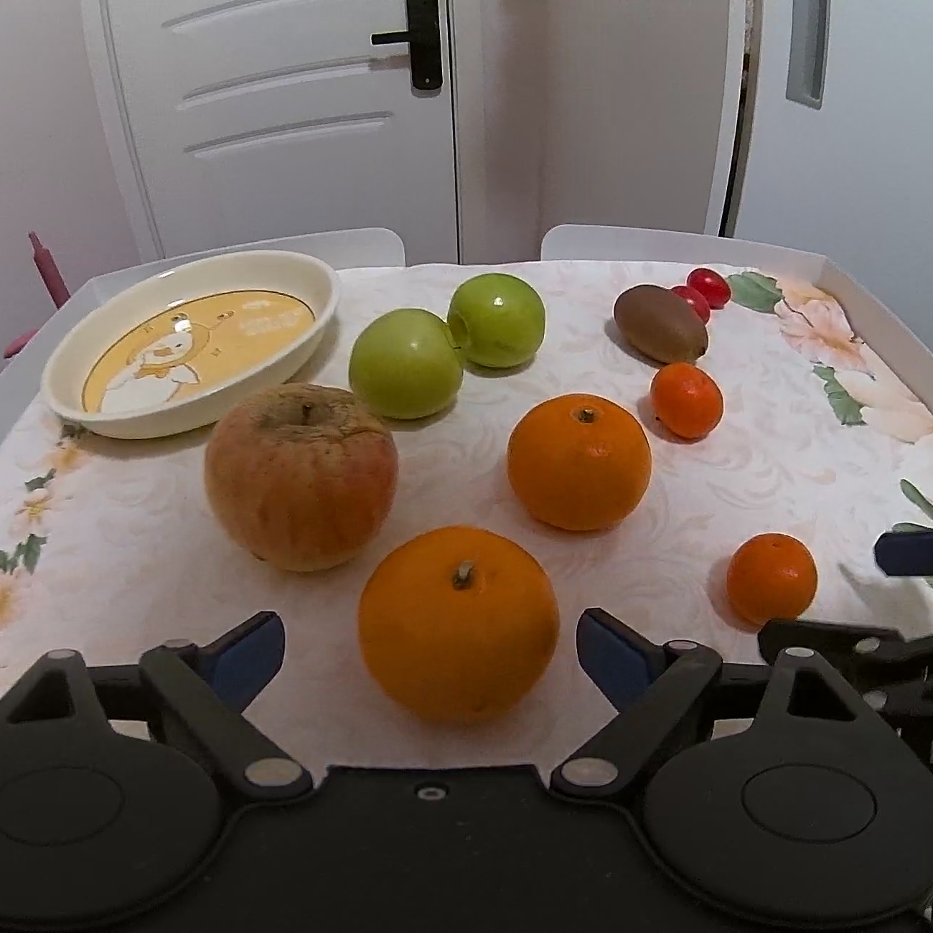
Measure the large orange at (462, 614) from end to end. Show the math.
Physical size ≈ 5.8 cm
Opposite edges: (404, 705), (510, 541)
Size in the image = √((510 - 404)² + (705 - 541)²) = 195 px
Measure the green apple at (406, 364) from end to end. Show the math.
Physical size ≈ 5.2 cm
Opposite edges: (351, 385), (453, 347)
Size in the image = √((453 - 351)² + (385 - 347)²) = 109 px
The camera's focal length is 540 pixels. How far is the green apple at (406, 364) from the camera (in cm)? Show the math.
Distance = focal length × physical size / size in the image = 540 × 5.2 / 109 = 25.8 cm
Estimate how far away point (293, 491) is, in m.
0.164
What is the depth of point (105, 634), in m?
0.187
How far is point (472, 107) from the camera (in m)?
0.946
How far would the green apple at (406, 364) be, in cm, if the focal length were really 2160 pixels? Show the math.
Distance = focal length × physical size / size in the image = 2160 × 5.2 / 109 = 103.0 cm
